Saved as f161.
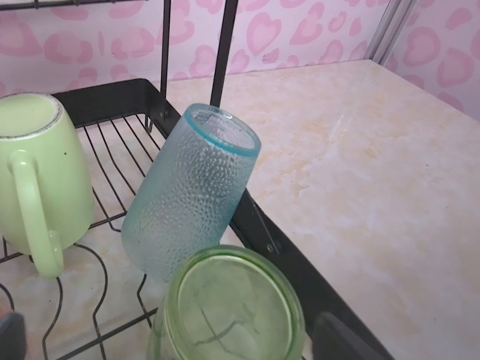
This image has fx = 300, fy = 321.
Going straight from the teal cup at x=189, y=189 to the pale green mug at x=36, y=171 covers 102 mm.
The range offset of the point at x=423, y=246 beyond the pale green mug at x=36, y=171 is 193 mm.
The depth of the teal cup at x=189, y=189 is 198 mm.
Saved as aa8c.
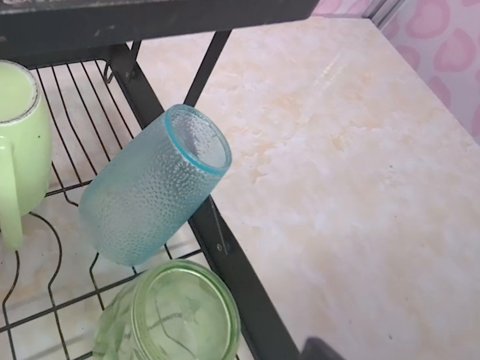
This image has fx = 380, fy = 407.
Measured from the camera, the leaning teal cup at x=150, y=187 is 259 mm away.
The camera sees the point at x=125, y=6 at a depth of 126 mm.
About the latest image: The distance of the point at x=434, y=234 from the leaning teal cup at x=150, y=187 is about 384 mm.
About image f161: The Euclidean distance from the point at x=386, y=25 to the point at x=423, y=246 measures 516 mm.
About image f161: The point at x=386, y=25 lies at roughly 706 mm from the camera.
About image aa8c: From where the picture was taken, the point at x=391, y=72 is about 699 mm away.
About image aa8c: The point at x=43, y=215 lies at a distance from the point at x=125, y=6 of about 233 mm.
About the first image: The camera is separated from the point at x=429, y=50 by 684 mm.
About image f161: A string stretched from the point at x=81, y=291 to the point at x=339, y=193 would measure 302 mm.
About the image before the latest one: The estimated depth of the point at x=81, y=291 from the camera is 218 mm.
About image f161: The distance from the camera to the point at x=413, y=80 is 721 mm.
